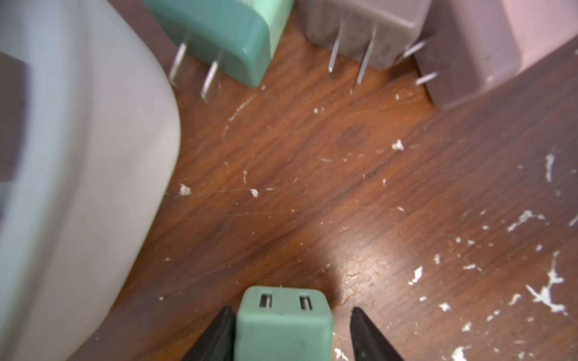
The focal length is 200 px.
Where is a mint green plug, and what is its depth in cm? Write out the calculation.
Pixel: (284, 326)
Edge pixels: (236, 323), (332, 323)
Span in pixels = 332 - 236 = 96 px
Actual span ≈ 3.7 cm
Distance = focal length * actual span / span in pixels = 200 * 3.7 / 96 = 7.7 cm
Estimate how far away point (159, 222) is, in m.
0.097
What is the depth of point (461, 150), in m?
0.102
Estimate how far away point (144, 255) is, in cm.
9.8
